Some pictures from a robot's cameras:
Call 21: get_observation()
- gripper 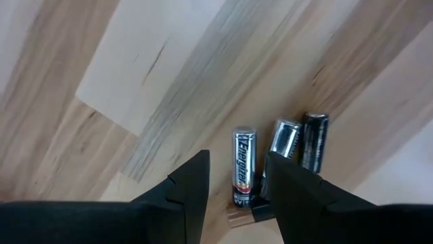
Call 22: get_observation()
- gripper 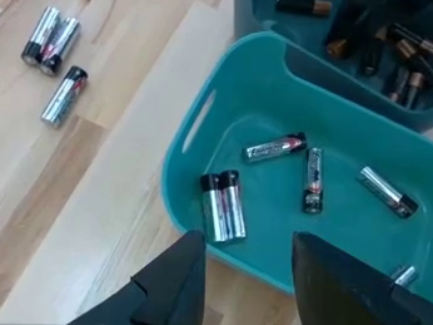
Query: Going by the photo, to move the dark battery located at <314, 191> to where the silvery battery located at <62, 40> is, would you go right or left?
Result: Left
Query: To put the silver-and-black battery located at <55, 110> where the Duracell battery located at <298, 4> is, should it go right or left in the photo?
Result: Right
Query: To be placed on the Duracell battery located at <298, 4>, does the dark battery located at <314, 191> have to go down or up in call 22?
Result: Up
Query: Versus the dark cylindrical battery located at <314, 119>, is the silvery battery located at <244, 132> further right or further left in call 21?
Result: Left
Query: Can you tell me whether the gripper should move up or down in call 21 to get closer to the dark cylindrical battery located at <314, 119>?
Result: Up
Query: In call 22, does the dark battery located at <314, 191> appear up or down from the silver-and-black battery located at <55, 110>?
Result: Down
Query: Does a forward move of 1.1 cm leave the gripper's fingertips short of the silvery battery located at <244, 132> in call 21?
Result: Yes
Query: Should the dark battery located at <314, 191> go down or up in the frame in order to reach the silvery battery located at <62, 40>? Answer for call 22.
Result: Up
